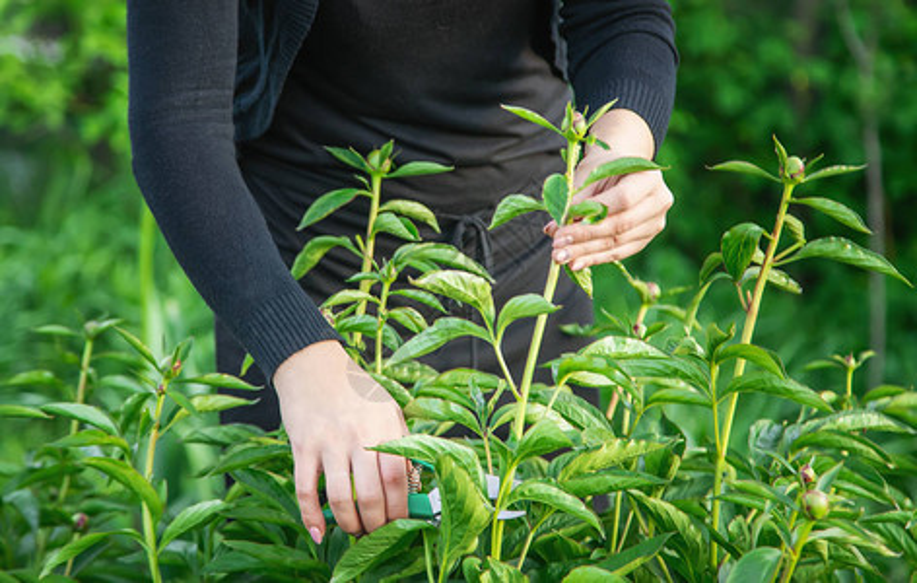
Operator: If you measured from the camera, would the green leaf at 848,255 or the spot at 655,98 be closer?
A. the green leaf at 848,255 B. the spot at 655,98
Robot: A
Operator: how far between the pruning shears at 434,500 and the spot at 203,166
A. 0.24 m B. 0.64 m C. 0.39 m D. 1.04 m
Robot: C
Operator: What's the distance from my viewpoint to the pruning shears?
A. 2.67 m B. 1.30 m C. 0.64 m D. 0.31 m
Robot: B
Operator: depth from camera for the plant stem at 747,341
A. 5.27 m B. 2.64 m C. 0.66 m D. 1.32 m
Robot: D
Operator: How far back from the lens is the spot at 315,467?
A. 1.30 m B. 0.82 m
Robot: A
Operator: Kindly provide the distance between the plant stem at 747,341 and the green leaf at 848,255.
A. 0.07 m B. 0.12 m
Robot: B
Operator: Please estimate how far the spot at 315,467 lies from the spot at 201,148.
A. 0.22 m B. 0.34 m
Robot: B
